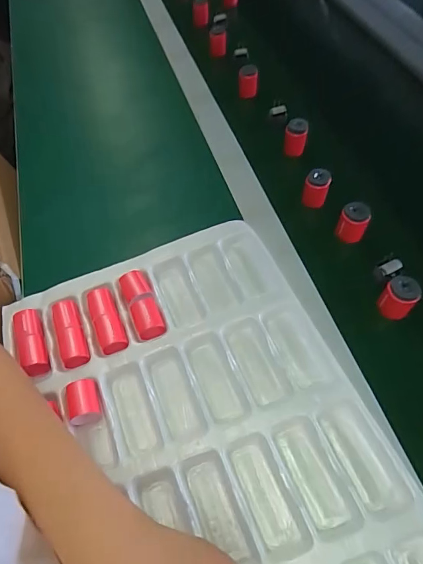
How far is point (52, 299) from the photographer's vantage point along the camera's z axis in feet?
1.45

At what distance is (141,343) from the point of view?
41.0 centimetres

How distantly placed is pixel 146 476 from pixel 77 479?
9.0cm

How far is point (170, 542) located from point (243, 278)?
10.68 inches

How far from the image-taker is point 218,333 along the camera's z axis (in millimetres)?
415

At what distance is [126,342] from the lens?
0.41 meters

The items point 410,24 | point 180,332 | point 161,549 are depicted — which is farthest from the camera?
point 410,24

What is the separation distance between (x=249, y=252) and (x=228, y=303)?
0.07 m

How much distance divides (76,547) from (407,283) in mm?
381

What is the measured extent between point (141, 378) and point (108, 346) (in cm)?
5.2

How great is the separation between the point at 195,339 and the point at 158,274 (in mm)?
98

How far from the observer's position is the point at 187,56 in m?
0.76

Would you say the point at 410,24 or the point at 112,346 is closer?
the point at 112,346

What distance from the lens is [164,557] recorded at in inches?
10.04

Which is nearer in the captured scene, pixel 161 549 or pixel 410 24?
pixel 161 549

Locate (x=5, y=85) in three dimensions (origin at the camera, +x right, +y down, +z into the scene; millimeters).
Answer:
(-541, -511, 972)

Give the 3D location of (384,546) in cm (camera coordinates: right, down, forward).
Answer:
(12.8, 20.2, 31.7)

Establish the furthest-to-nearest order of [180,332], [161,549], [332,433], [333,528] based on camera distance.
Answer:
[180,332], [332,433], [333,528], [161,549]

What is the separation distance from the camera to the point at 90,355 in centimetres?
40.2

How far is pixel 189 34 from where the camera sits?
0.77 metres

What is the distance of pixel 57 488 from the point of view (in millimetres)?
262

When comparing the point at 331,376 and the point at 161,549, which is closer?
the point at 161,549

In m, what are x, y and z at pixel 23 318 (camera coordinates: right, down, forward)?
(-0.213, 0.042, 0.416)
